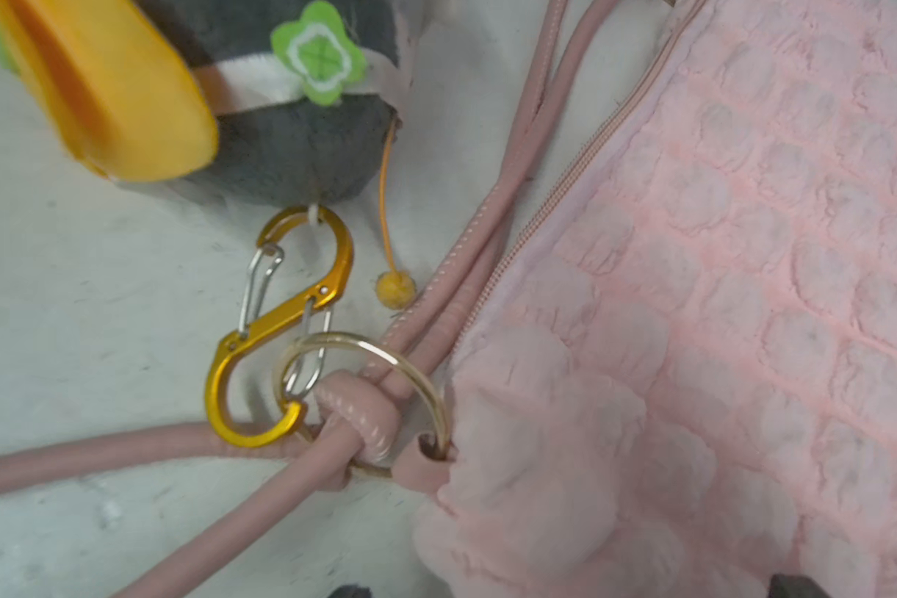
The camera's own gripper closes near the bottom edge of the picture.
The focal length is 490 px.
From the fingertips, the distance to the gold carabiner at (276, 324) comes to 81 millimeters.
